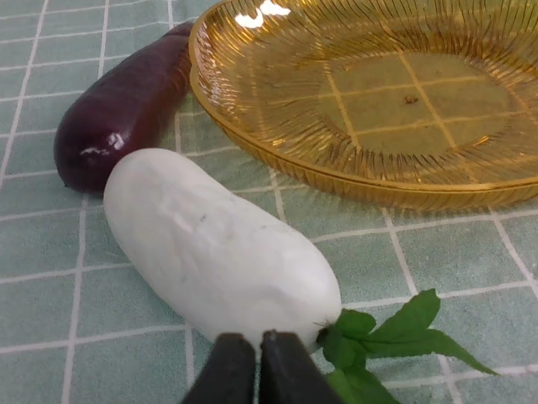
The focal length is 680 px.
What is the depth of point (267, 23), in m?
0.426
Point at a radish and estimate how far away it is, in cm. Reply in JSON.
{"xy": [227, 264], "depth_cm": 23.0}
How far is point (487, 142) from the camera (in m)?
0.350
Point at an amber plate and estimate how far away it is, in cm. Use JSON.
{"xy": [443, 78], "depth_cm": 39.8}
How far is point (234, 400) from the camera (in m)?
0.091
